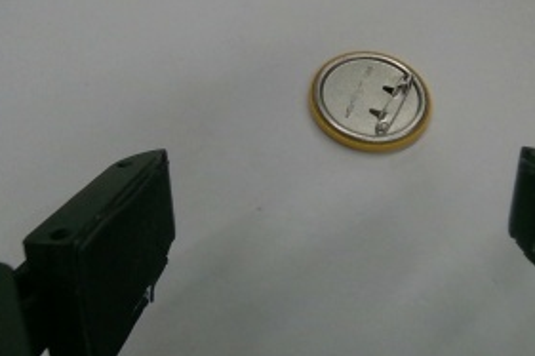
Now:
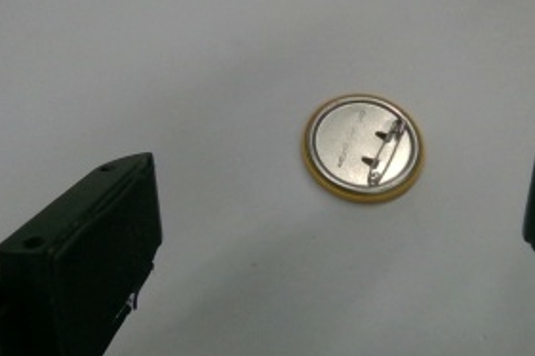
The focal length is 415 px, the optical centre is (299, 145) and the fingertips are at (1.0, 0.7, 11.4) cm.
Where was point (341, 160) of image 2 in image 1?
[349, 111]
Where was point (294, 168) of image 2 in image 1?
[300, 119]
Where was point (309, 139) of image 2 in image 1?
[316, 92]
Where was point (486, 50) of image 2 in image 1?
[490, 18]
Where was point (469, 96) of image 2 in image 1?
[474, 57]
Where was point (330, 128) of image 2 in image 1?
[337, 82]
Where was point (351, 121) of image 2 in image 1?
[358, 76]
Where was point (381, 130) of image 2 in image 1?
[388, 84]
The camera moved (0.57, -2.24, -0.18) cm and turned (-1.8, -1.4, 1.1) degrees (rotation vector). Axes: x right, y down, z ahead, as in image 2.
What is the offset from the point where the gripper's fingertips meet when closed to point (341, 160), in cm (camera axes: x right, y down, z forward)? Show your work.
In image 1: (349, 111)
Lens distortion: small
Without the rotation = (349, 111) rotated by (1.8, 1.4, -1.1) degrees = (359, 97)
Parallax in y = 97 − 160 = -63 px
Pixels from centre = 97 − 145 = -48 px
Depth = (focal length × move down − pixels from centre × move ahead) ÷ parallax = (415 × (-2.24) − (-48) × (-0.18)) ÷ (-63) = (-929.6 − 8.64) ÷ (-63) = -938.24 ÷ (-63) = 14.9 cm
Right of the camera = (x − centre x) × depth ÷ focal length = (341 − 299) × 14.9 ÷ 415 = 1.5 cm
Down from the camera = (y − centre y) × depth ÷ focal length = (160 − 145) × 14.9 ÷ 415 = 0.5 cm
From the fingertips = (right, down, depth) − fingertips = (1.5, 0.5, 14.9) − (1.0, 0.7, 11.4) = (0.5, -0.2, 3.5) cm
If I closed now, would that point be between the fingertips? no
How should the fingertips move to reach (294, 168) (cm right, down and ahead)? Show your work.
In image 1: (300, 119)
Lens distortion: small
Without the rotation = (300, 119) rotated by (1.8, 1.4, -1.1) degrees = (310, 106)
Parallax in y = 106 − 168 = -62 px
Pixels from centre = 106 − 145 = -39 px
Depth = (focal length × move down − pixels from centre × move ahead) ÷ parallax = (415 × (-2.24) − (-39) × (-0.18)) ÷ (-62) = (-929.6 − 7.02) ÷ (-62) = -936.62 ÷ (-62) = 15.1 cm
Right of the camera = (x − centre x) × depth ÷ focal length = (294 − 299) × 15.1 ÷ 415 = -0.2 cm
Down from the camera = (y − centre y) × depth ÷ focal length = (168 − 145) × 15.1 ÷ 415 = 0.8 cm
From the fingertips = (right, down, depth) − fingertips = (-0.2, 0.8, 15.1) − (1.0, 0.7, 11.4) = (-1.2, 0.1, 3.7) cm
If I closed now, would that point be between the fingertips? no
